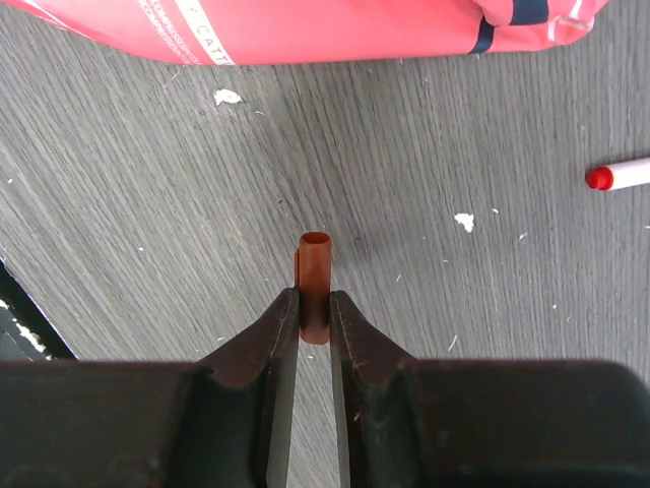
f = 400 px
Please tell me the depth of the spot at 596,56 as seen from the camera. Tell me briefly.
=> That's 141 millimeters.
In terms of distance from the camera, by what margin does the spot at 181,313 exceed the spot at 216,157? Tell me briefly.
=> It's 31 millimeters deeper.
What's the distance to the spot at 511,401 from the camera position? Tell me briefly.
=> It's 32 millimeters away.
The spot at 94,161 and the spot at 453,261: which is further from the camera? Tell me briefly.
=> The spot at 453,261 is further away.
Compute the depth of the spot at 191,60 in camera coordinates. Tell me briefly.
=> 120 millimeters.
